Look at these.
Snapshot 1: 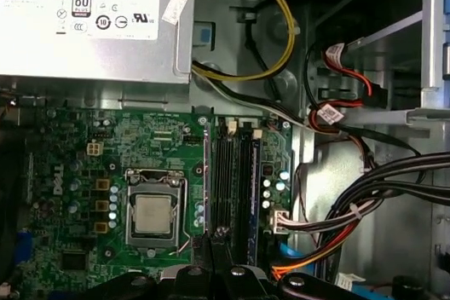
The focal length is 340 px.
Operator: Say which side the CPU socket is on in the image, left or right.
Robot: left
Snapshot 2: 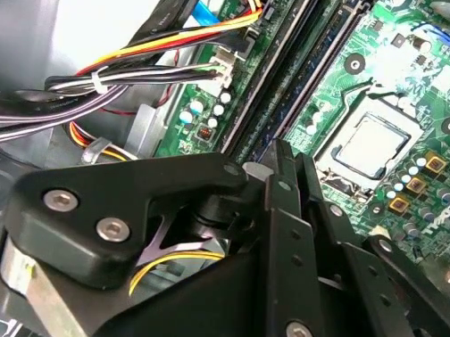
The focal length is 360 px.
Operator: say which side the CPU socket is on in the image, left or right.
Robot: right
